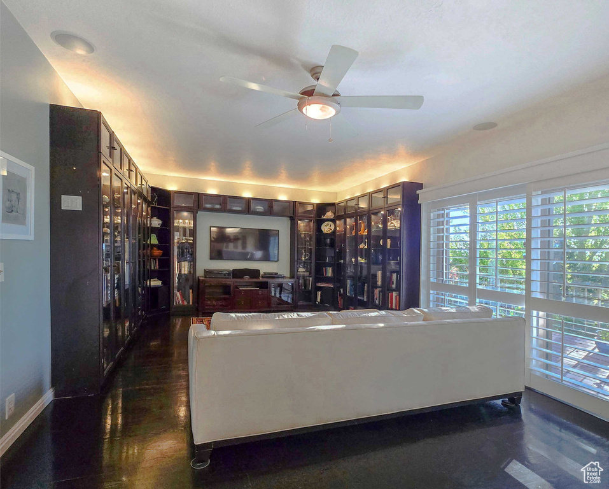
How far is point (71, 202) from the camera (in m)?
2.570
